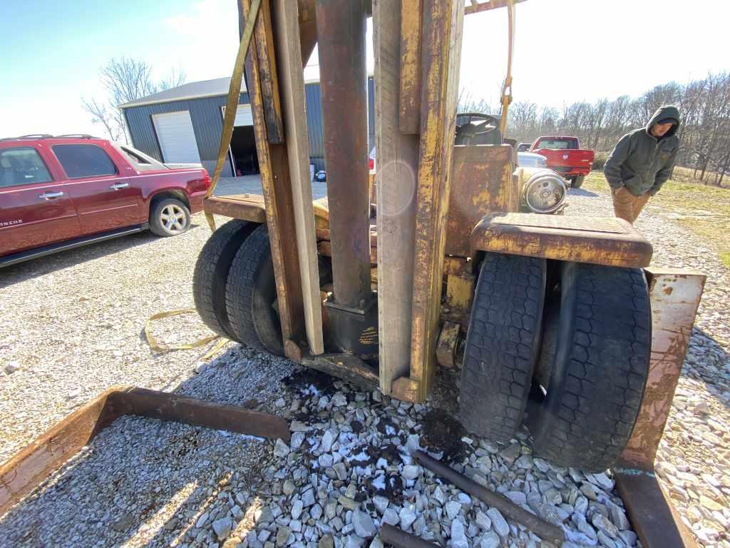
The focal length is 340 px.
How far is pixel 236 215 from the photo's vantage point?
7.52 ft

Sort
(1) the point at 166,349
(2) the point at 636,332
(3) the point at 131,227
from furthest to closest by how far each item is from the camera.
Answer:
(3) the point at 131,227, (1) the point at 166,349, (2) the point at 636,332

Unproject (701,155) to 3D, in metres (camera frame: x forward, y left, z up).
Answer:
(17.00, -17.00, 5.97)

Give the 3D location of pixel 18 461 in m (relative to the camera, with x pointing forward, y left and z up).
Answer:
(1.62, 1.67, -0.90)

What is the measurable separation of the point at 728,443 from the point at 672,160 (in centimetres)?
374

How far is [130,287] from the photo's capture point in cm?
429

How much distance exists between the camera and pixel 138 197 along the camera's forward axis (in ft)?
18.7

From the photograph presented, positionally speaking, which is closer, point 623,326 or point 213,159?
point 623,326

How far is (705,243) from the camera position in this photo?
18.3ft

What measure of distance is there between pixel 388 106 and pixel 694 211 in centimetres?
1060

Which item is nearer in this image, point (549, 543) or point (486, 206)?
point (549, 543)

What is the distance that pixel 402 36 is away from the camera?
1263 mm

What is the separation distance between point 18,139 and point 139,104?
16764 millimetres

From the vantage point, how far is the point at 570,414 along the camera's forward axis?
1380 mm

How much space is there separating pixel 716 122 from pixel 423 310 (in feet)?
86.2

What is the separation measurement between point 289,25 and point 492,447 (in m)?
2.32

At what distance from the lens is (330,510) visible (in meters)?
1.56

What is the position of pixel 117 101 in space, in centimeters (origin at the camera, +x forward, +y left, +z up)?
(3731, 2750, 1911)

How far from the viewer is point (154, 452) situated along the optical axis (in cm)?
189

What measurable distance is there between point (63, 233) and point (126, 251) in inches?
35.8

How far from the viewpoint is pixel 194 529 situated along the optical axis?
4.96 feet

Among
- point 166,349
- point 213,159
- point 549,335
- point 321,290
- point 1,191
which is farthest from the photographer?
point 213,159

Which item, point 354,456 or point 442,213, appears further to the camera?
point 354,456
